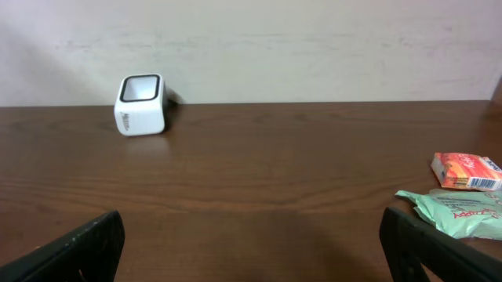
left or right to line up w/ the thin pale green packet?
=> right
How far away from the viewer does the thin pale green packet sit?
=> 29.4cm
